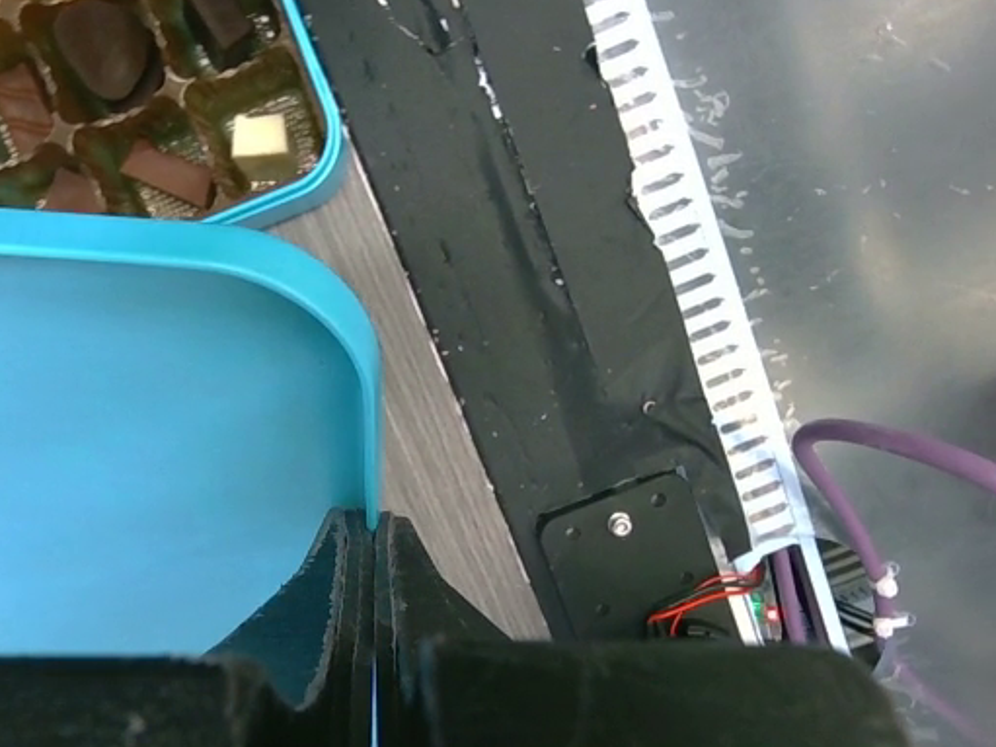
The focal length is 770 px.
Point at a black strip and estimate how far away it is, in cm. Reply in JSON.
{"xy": [535, 266], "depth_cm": 32.1}
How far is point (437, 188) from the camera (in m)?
0.32
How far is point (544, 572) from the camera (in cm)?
35.1
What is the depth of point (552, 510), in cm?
34.4
